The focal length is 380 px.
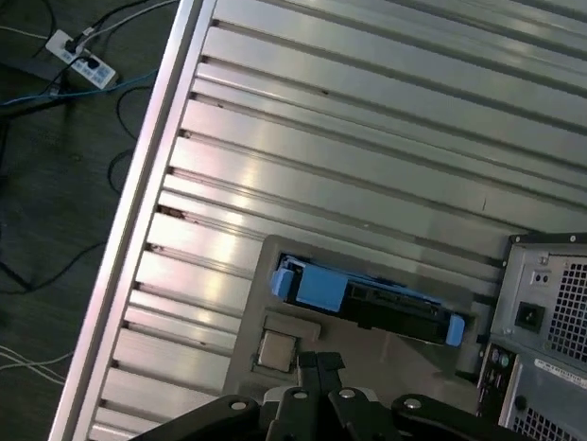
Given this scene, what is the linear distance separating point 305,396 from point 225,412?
0.02 m

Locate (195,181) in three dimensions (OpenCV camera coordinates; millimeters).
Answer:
(-100, -40, 381)

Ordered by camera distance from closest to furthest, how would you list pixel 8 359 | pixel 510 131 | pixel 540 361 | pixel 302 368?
pixel 302 368
pixel 540 361
pixel 510 131
pixel 8 359

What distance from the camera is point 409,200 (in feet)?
1.27

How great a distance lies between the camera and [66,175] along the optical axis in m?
1.20

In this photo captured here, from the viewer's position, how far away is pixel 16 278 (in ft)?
3.80

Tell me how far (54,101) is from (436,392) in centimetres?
136.6

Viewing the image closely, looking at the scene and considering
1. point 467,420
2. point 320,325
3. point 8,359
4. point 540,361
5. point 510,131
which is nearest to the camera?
point 467,420

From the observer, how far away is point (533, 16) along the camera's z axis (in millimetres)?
401

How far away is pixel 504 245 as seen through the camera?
38.5 cm

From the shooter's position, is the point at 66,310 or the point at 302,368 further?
the point at 66,310

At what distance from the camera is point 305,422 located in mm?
96

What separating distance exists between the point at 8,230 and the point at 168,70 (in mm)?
1135

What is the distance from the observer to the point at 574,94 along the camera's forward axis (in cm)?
39.9

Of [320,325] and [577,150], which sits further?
[577,150]

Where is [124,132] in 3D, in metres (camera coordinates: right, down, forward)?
(-0.552, -0.288, 1.220)

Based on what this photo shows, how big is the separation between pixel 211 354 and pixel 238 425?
28.7 centimetres

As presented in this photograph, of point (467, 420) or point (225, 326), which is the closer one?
point (467, 420)

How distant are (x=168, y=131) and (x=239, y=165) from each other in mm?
80

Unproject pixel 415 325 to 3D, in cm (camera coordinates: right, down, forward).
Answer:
(7.3, 6.2, 22.3)

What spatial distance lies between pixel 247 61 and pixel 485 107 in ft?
0.83

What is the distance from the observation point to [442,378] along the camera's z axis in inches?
9.26

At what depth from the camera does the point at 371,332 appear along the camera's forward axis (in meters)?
0.37
